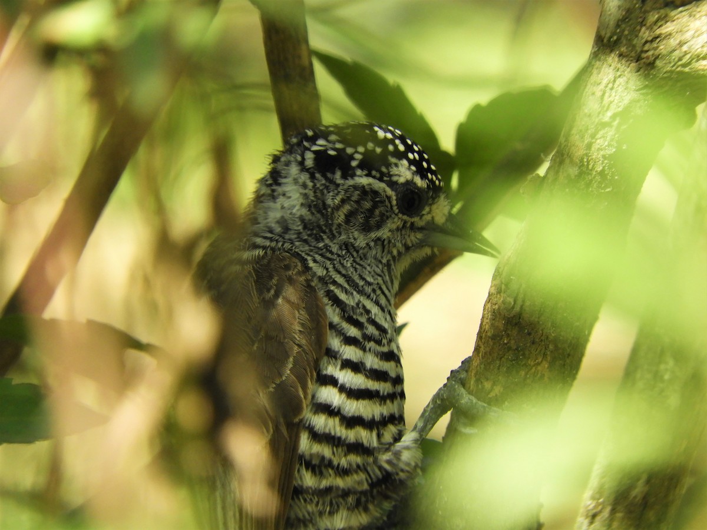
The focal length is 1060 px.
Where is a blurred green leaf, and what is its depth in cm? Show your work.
Pixel: (386, 106)
Endpoints: (311, 52), (453, 165)
Size in the image = √((453 - 311)² + (165 - 52)²) = 181 px
Actual size ≈ 3.1 cm
Depth = focal length · actual size / size in the image = 1060 · 3.1 / 181 = 18.2 cm
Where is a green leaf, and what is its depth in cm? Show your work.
Pixel: (506, 145)
Endpoints: (459, 214), (580, 73)
Size in the image = √((580 - 459)² + (214 - 73)²) = 186 px
Actual size ≈ 3.3 cm
Depth = focal length · actual size / size in the image = 1060 · 3.3 / 186 = 18.8 cm
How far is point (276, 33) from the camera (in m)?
0.177
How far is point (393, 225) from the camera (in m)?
0.222
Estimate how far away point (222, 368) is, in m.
0.150
